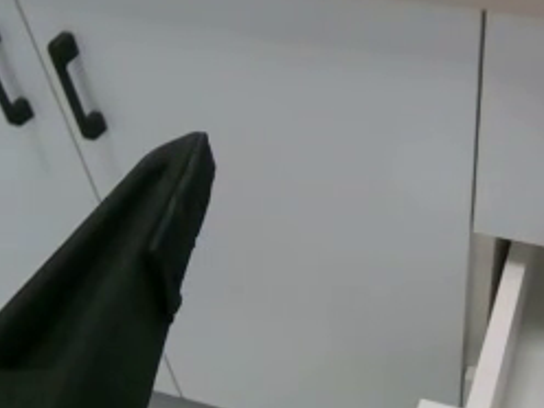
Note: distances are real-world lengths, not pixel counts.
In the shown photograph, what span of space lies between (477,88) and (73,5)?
0.332m

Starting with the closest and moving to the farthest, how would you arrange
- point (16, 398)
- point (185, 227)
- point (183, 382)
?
point (16, 398) → point (185, 227) → point (183, 382)

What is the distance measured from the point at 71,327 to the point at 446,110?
470mm

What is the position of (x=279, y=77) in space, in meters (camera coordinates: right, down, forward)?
(0.008, -0.099, 0.576)

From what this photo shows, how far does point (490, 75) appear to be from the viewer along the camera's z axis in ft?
1.611

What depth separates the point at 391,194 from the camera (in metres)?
0.606

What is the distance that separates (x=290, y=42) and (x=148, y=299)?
0.462 metres

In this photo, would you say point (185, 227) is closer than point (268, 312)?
Yes

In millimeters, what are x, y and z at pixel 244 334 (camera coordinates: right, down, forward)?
(-28, 148, 842)

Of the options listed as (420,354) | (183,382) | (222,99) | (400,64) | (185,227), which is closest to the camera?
(185,227)

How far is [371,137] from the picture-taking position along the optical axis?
0.575m

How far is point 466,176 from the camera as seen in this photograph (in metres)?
0.561

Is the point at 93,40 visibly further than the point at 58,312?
Yes

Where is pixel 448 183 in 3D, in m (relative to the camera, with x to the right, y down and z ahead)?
(0.144, -0.017, 0.573)

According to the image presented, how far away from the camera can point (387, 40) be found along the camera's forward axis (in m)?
0.509

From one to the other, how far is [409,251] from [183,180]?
54.4cm

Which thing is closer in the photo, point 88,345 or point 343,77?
point 88,345

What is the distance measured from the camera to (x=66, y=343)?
0.294ft

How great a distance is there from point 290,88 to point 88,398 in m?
0.504

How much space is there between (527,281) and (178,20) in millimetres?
369

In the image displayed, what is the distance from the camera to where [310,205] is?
0.658 meters

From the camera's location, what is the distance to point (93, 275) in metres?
0.101

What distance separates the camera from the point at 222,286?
2.615ft
